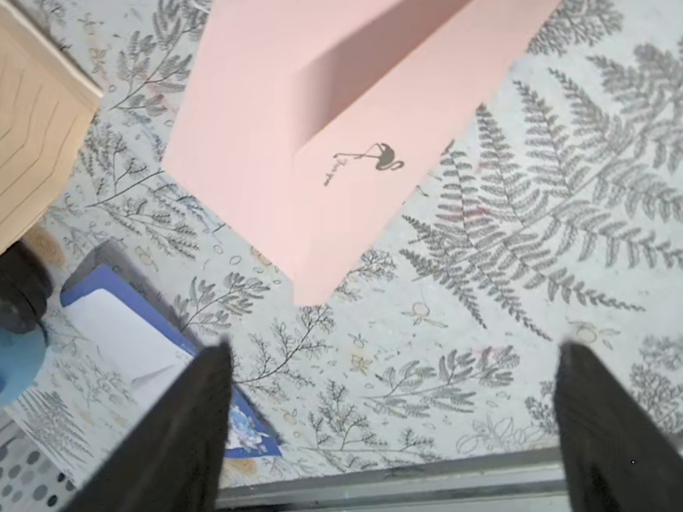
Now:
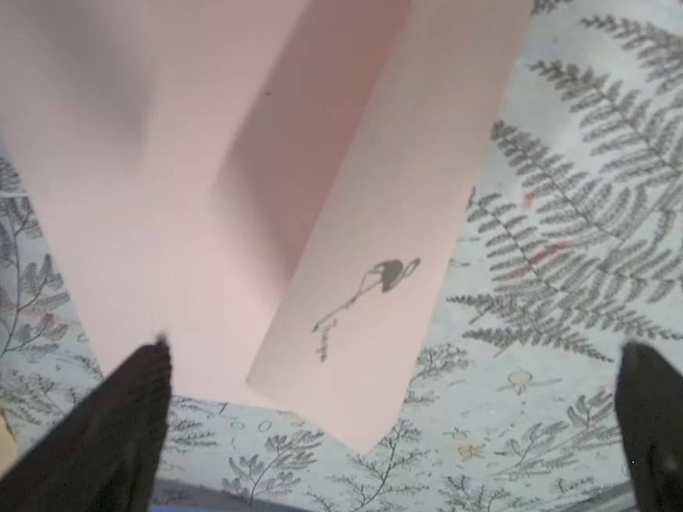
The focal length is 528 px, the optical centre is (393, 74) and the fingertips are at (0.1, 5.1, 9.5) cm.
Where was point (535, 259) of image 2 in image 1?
[468, 213]
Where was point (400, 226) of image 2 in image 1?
[403, 126]
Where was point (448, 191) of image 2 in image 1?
[438, 129]
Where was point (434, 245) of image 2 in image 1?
[415, 162]
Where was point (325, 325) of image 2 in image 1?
[339, 158]
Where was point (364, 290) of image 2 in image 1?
[368, 155]
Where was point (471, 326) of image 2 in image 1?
[408, 246]
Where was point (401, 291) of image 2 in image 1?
[384, 179]
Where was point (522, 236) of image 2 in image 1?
[467, 191]
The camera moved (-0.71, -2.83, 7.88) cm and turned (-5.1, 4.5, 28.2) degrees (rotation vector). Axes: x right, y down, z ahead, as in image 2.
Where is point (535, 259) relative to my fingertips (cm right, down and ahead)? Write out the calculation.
Same point in image 1: (468, 213)
Lens distortion: small
With the camera's turn undone = (468, 213) rotated by (5.1, -4.5, -28.2) degrees = (471, 124)
Shift in y = 124 - 259 = -135 px
Pixels from centre = 124 - 74 = 50 px
Depth = (focal length * move down - pixels from centre * move ahead) / shift = (528 * (-2.83) - 50 * 7.88) / (-135) = (-1494.24 - 394) / (-135) = -1888.24 / (-135) = 14.0 cm
Right of the camera ≈ 3.8 cm
Down from the camera ≈ 4.6 cm
Offset = (right, down, depth) - fingertips = (3.8, 4.6, 14.0) - (0.1, 5.1, 9.5) = (3.7, -0.5, 4.5) cm
Between the fingers? no
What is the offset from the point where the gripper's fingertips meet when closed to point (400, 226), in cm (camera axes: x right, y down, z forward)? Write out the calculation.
Same point in image 1: (403, 126)
Lens distortion: small
With the camera's turn undone = (403, 126) rotated by (5.1, -4.5, -28.2) degrees = (375, 80)
Shift in y = 80 - 226 = -146 px
Pixels from centre = 80 - 74 = 6 px
Depth = (focal length * move down - pixels from centre * move ahead) / shift = (528 * (-2.83) - 6 * 7.88) / (-146) = (-1494.24 - 47.28) / (-146) = -1541.52 / (-146) = 10.6 cm
Right of the camera ≈ 0.1 cm
Down from the camera ≈ 2.8 cm
Offset = (right, down, depth) - fingertips = (0.1, 2.8, 10.6) - (0.1, 5.1, 9.5) = (0.0, -2.3, 1.1) cm
Between the fingers? no
